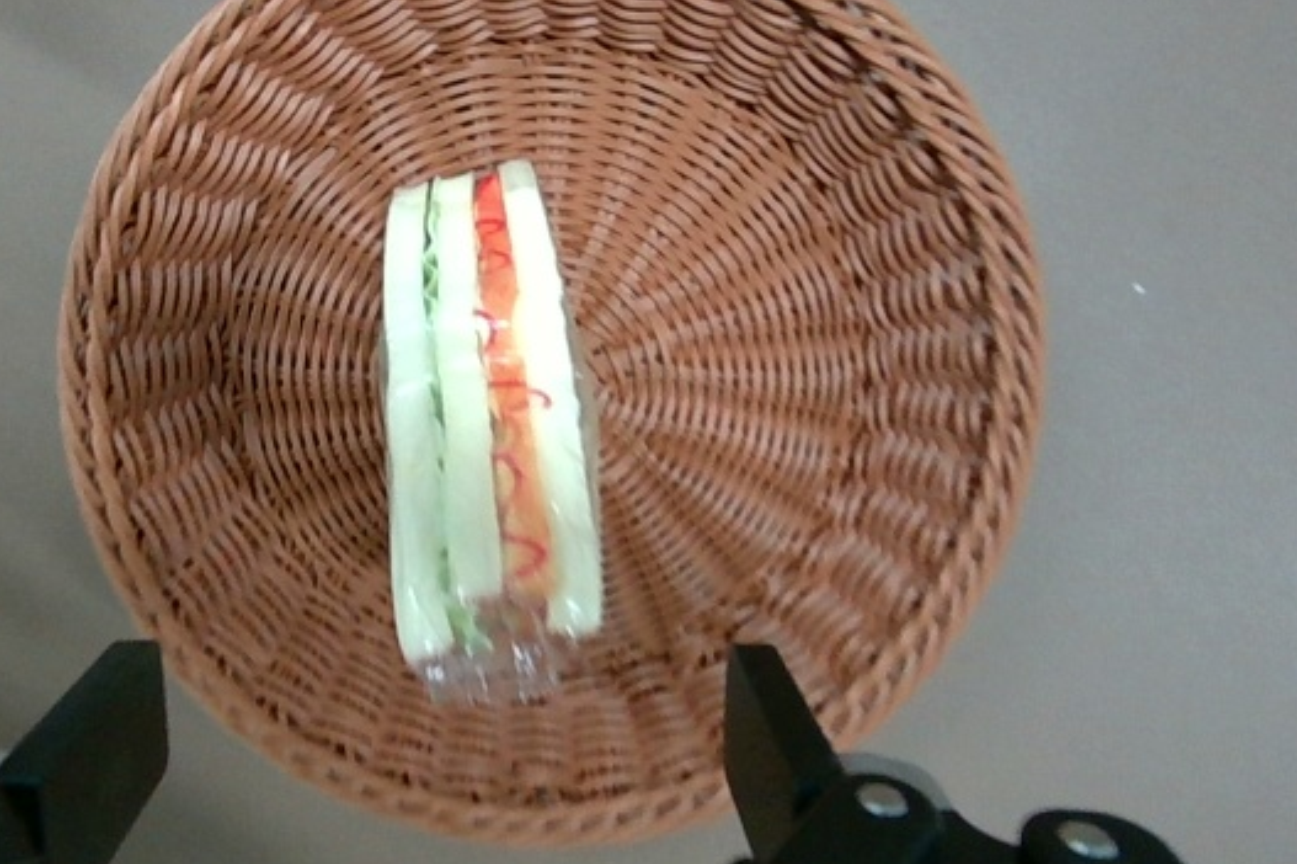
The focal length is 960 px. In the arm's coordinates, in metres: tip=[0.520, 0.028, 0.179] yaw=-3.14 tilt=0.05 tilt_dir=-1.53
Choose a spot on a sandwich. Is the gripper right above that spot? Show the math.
Sandwich: pixel (488, 427)
Going straight down, the gripper lands at: (470, 548)
Error right in the picture ≈ 0.004 m
Error up in the picture ≈ 0.024 m
Picture right, in the arm's axes = (cos(yaw), sin(yaw)) = (cos(-3.14), sin(-3.14)) = (-1.000, -0.002)
Picture up, in the arm's axes = (-sin(yaw), cos(yaw)) = (0.002, -1.000)
Move = error right × picture right + error up × picture up = 0.004 × (-1.000, -0.002) + 0.024 × (0.002, -1.000) = (-0.004, -0.024) m
Goal = tip + move = (0.520, 0.028) + (-0.004, -0.024) = (0.516, 0.004) m
Distance to move = √((-0.004)² + (-0.024)²) = 0.024 m
Lined up (within 0.02 m)? 0.024 ≥ 0.02, so no
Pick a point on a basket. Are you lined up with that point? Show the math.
Basket: pixel (813, 193)
Going straight down, the gripper lands at: (470, 548)
Error right in the picture ≈ 0.110 m
Error up in the picture ≈ 0.086 m
Picture right, in the arm's axes = (cos(yaw), sin(yaw)) = (cos(-3.14), sin(-3.14)) = (-1.000, -0.002)
Picture up, in the arm's axes = (-sin(yaw), cos(yaw)) = (0.002, -1.000)
Move = error right × picture right + error up × picture up = 0.110 × (-1.000, -0.002) + 0.086 × (0.002, -1.000) = (-0.110, -0.086) m
Goal = tip + move = (0.520, 0.028) + (-0.110, -0.086) = (0.410, -0.058) m
Distance to move = √((-0.110)² + (-0.086)²) = 0.140 m
Lined up (within 0.02 m)? 0.140 ≥ 0.02, so no
